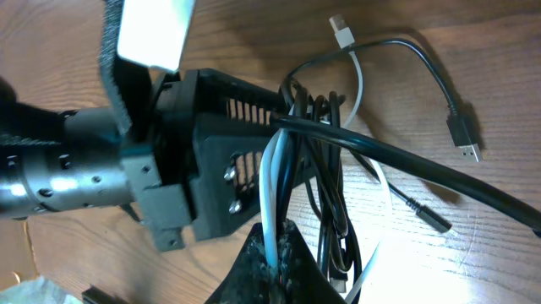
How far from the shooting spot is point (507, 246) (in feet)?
0.631

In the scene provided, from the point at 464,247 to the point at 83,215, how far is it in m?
0.654

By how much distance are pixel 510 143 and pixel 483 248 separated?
3.11 inches

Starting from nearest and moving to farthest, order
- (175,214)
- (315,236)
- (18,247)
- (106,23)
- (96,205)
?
(106,23), (175,214), (96,205), (315,236), (18,247)

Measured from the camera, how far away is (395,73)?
8.44 inches

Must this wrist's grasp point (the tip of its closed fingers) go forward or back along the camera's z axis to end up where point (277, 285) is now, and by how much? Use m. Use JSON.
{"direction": "back", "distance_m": 0.034}

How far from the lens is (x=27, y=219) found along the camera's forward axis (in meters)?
0.786

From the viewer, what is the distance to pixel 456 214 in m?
0.206

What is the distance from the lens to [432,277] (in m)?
0.222

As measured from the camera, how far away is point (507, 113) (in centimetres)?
18.1

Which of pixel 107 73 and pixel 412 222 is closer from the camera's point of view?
pixel 107 73

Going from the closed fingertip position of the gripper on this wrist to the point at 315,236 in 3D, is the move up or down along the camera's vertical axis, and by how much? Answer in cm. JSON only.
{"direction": "down", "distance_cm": 5.2}

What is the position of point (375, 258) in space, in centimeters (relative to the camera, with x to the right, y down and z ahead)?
(9.4, 9.5, 23.9)

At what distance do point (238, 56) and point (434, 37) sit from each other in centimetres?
18.0

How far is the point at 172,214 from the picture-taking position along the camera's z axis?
126 millimetres

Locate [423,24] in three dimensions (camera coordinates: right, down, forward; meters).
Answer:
(0.114, -0.092, 0.199)

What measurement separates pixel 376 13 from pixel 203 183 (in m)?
0.191

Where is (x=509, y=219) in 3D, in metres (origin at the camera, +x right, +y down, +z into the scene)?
(0.168, 0.048, 0.189)

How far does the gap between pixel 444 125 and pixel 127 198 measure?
0.715ft

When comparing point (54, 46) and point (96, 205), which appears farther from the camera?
point (54, 46)

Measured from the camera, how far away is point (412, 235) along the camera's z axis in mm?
226

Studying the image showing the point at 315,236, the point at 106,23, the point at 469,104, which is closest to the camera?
the point at 106,23

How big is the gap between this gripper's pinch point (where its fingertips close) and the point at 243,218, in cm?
5.3

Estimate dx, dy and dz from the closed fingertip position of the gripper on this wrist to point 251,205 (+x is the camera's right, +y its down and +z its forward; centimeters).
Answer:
(-0.9, -0.5, 5.2)

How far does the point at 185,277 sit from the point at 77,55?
42.5 centimetres

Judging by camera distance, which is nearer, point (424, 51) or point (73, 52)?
point (424, 51)

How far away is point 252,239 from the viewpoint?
81 mm
